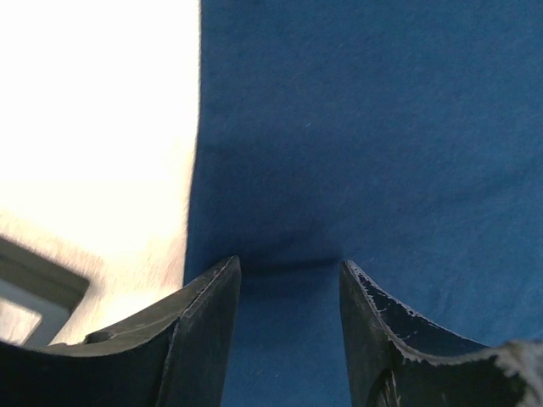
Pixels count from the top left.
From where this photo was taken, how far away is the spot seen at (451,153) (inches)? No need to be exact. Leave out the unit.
6
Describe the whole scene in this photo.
A dark blue cloth with a few soft creases lies on a pale surface and fills most of the view. Two black gripper fingers reach in from the bottom, one on each side. Part of a dark, straight-edged object shows at the left edge, and the upper left is very bright.
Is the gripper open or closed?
The gripper is open.
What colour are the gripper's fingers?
Black
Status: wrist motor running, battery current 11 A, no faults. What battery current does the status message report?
The battery current is 11 A.
